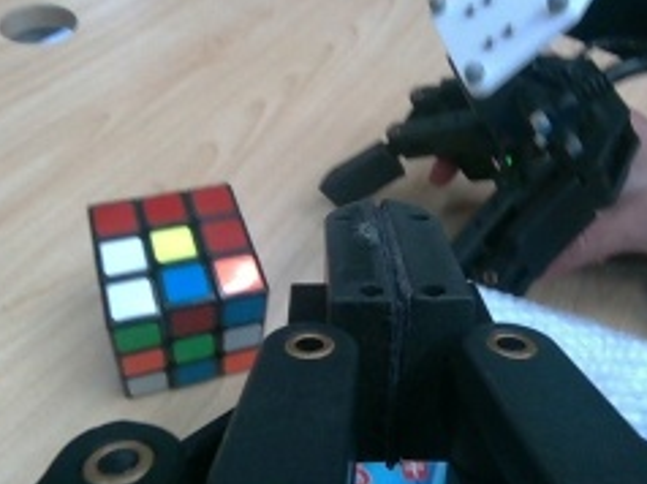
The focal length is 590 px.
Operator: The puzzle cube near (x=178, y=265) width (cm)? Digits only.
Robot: 5.5
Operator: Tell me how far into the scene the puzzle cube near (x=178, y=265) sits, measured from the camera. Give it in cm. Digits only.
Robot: 21.1
